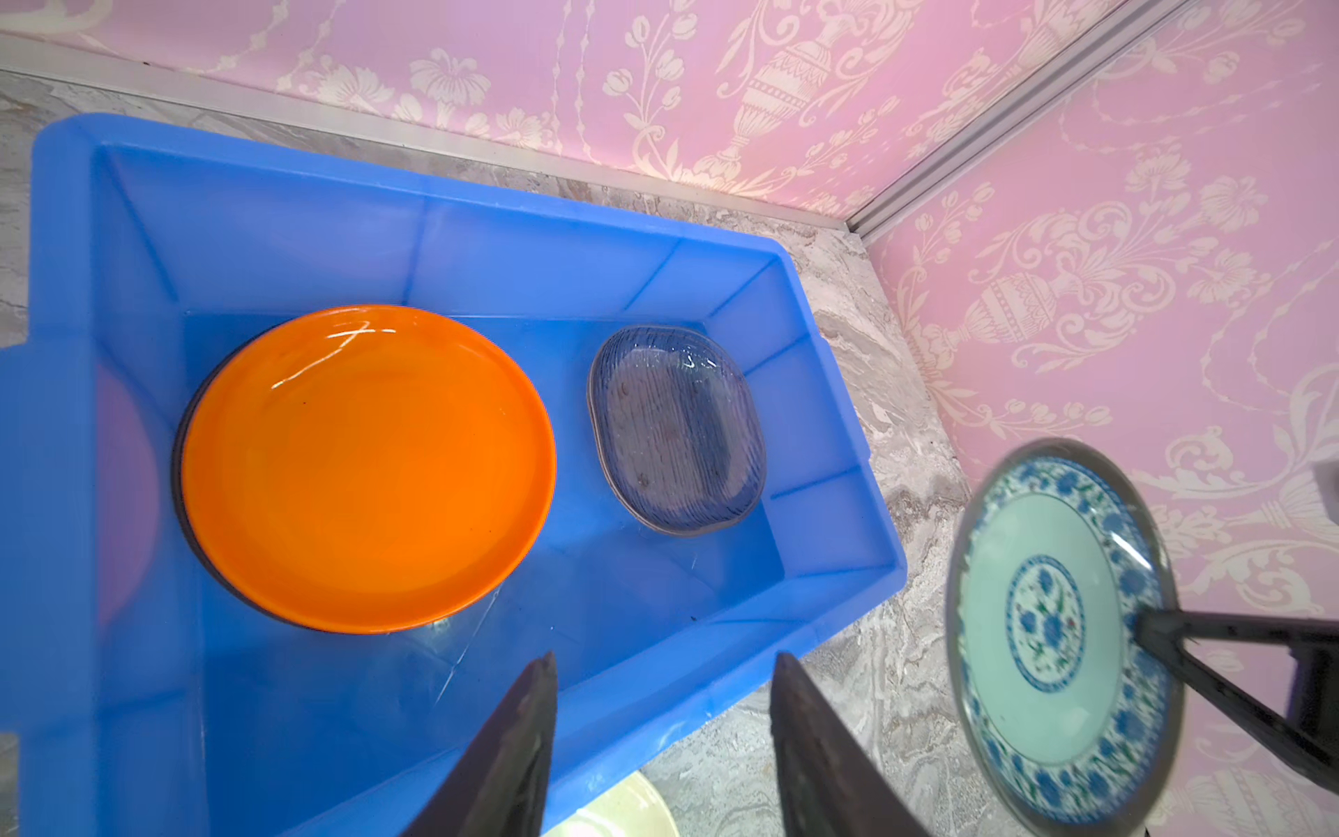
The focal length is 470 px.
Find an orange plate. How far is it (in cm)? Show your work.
Position in the image: (363, 471)
Edges: (365, 305), (365, 634)
Size in the image = 634 - 305 = 329 px
Real size ≈ 14.0 cm
Depth = focal length * real size / size in the image = 470 * 14.0 / 329 = 20.0 cm
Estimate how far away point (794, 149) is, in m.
0.525
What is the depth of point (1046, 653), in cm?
20.5
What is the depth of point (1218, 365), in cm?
47.9
